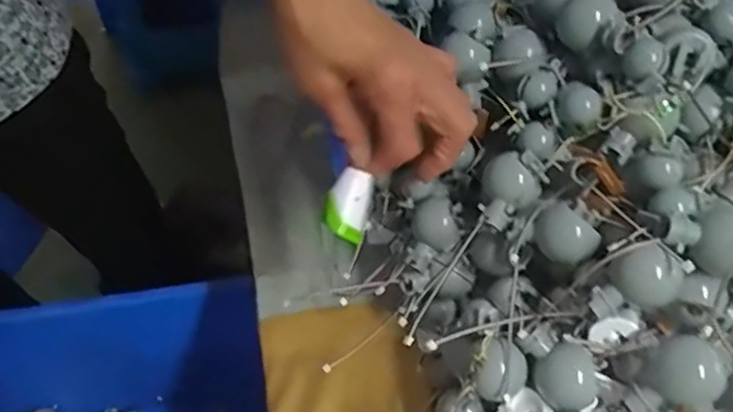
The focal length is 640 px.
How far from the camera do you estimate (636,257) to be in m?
0.353

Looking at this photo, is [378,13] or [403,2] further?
[403,2]

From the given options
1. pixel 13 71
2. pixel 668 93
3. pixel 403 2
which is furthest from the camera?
pixel 13 71

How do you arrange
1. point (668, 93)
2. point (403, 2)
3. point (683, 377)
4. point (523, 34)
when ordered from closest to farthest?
point (683, 377)
point (668, 93)
point (523, 34)
point (403, 2)

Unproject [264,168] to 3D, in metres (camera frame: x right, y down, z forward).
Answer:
(-0.098, -0.036, 0.616)

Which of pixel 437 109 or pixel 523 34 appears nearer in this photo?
pixel 437 109

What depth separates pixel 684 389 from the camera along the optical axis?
0.345 metres

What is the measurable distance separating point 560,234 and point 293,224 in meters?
0.264

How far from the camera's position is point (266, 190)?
1.983 ft

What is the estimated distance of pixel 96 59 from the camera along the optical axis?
6.210 ft

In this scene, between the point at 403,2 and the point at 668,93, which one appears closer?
the point at 668,93

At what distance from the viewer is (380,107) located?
36.9cm

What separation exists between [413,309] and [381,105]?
0.503ft

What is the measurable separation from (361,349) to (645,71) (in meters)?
0.258

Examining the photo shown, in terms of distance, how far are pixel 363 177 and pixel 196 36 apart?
4.677 ft

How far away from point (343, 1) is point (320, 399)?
0.270 metres

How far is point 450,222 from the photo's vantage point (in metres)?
0.440

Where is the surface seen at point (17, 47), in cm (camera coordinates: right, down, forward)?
(-39.3, -17.9, 71.4)

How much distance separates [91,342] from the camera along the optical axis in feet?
2.635

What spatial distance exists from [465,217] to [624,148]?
110 millimetres

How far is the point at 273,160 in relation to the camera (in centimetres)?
61.8

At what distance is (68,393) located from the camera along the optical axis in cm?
87.2

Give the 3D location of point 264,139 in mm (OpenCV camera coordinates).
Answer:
(-100, -65, 628)
